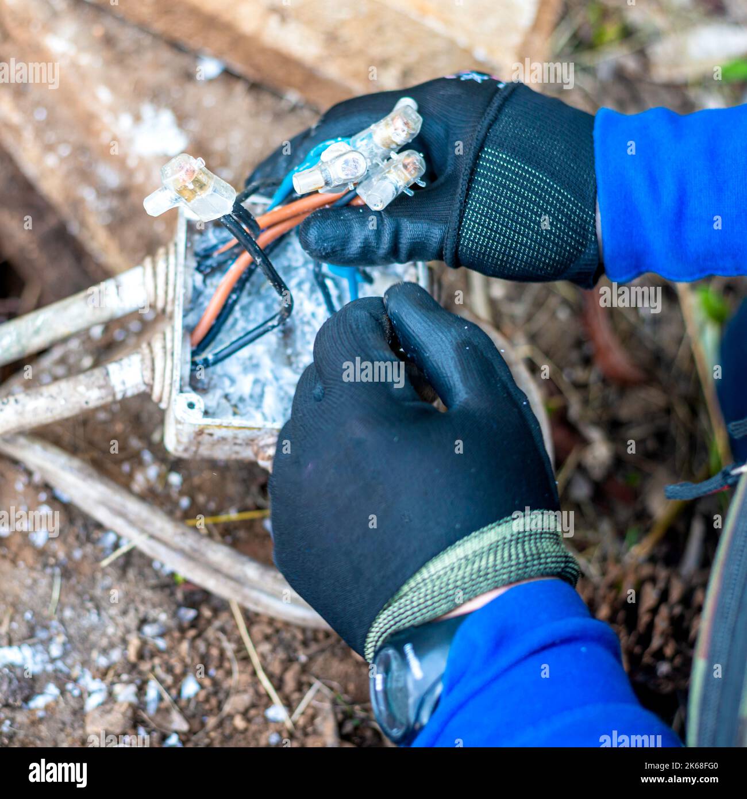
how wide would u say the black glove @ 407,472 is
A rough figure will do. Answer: roughly 11 cm
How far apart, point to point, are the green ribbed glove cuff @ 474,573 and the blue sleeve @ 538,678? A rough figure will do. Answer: roughly 4 cm
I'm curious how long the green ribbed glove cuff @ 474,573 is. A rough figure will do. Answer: roughly 8 cm
